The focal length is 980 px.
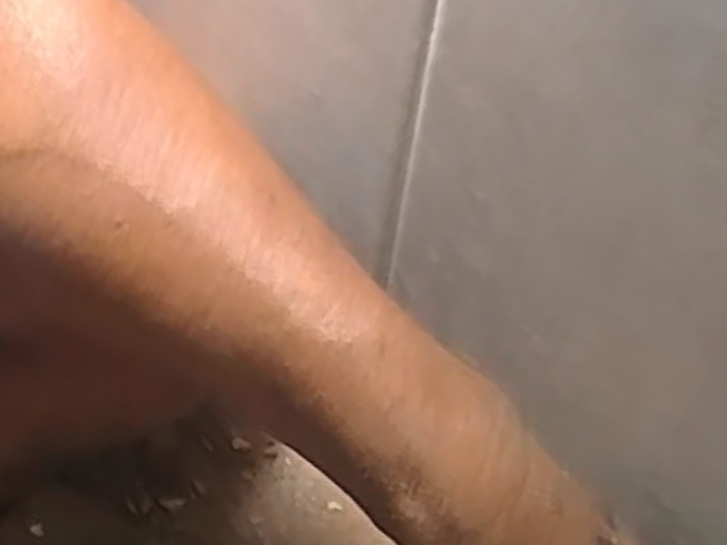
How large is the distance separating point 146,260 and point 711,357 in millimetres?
170

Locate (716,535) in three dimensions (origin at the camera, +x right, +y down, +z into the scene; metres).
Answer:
(0.118, 0.090, 0.353)

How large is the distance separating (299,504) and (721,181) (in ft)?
0.79

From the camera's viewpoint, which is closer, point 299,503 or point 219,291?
point 219,291

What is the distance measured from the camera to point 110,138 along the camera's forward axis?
0.28 metres

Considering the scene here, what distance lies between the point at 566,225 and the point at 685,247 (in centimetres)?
3.9

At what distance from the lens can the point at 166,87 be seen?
0.30 m

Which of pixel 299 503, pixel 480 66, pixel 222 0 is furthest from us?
pixel 299 503

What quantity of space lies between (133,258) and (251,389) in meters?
0.05

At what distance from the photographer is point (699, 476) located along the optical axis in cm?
34.1

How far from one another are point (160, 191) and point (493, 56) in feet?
0.35

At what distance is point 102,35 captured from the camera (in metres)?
0.29

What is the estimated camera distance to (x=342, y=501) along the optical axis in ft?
1.45

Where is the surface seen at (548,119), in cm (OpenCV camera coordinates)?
(5.3, -4.5, 30.2)

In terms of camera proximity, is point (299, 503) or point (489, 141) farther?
point (299, 503)

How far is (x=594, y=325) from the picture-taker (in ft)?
1.10

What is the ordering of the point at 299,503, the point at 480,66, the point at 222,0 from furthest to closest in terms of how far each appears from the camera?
the point at 299,503 → the point at 222,0 → the point at 480,66

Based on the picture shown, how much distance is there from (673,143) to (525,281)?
0.281 feet

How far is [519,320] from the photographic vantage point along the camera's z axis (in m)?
0.36

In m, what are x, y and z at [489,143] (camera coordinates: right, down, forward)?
(0.039, -0.041, 0.326)

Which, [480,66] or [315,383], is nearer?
[315,383]

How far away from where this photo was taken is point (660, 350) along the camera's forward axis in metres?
0.32

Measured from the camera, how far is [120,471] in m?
0.43
